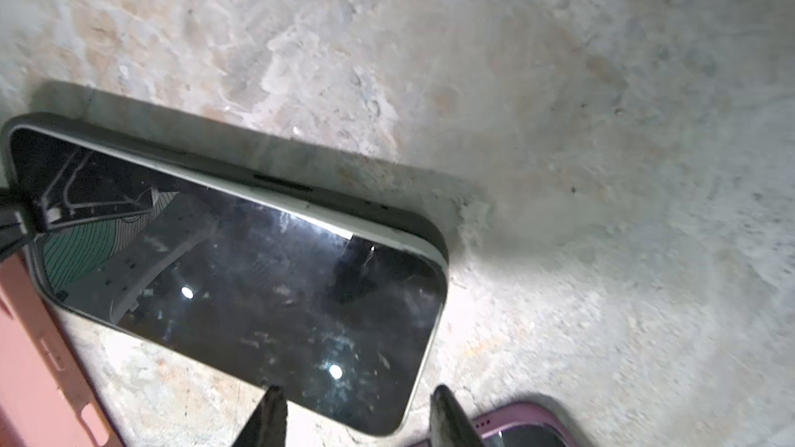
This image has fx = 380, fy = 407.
longest extent of the phone seen at (283, 279): 5.5 inches.
3D distance between the purple case seen at (516, 414) and the phone seen at (283, 279): 3.5 inches.
